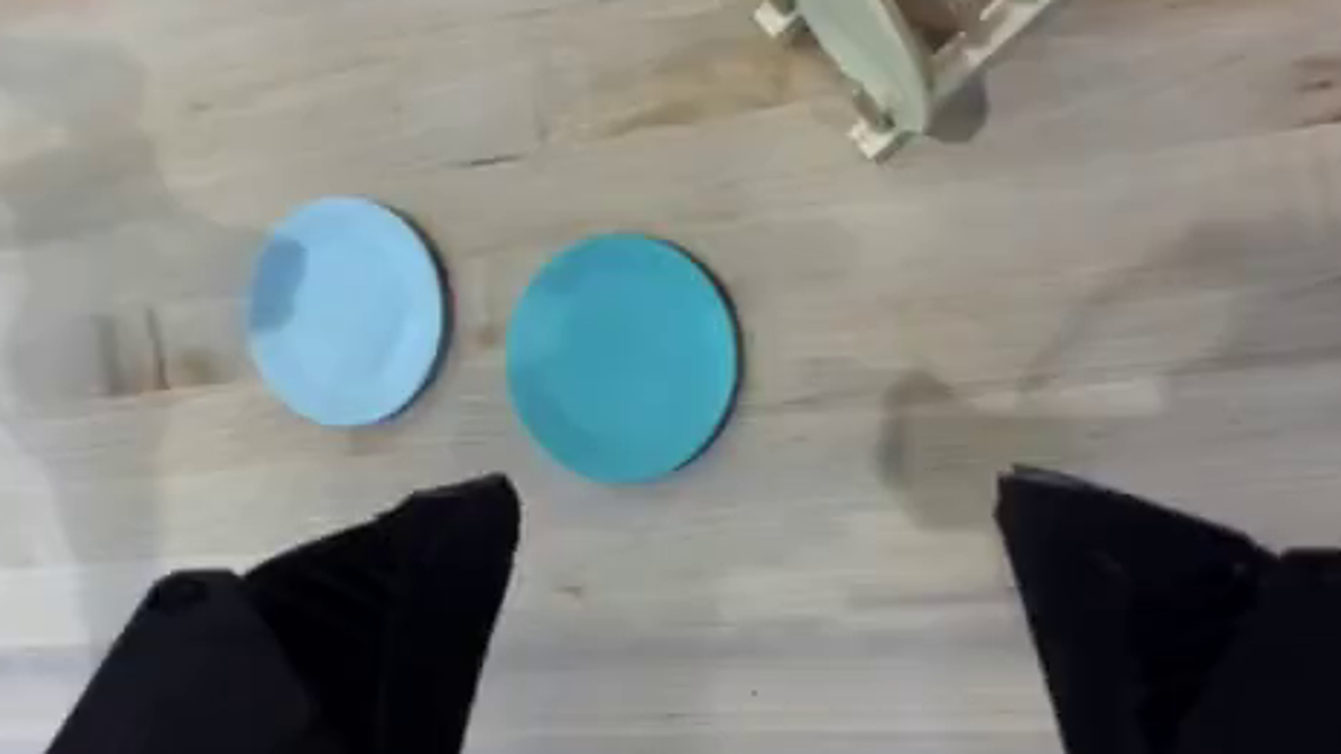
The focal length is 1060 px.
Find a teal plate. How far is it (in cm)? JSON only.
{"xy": [625, 325], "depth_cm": 49.0}
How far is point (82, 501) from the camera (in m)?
0.594
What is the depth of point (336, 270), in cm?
53.6
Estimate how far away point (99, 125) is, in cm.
57.7
